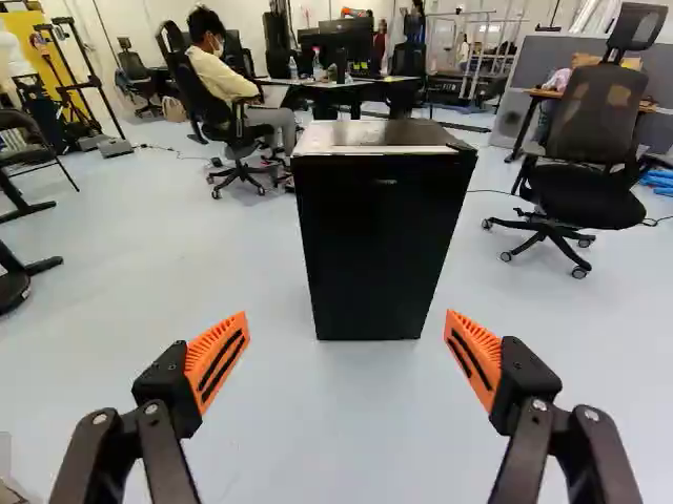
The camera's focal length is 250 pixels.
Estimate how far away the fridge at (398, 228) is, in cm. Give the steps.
Real size ≈ 46.3 cm
Edges: (300, 228), (454, 228)
Size in the image = 454 - 300 = 154 px
Depth = focal length · real size / size in the image = 250 · 46.3 / 154 = 75.2 cm
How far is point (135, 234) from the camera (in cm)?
183.4
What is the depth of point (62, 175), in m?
2.88
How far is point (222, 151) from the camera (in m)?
3.46
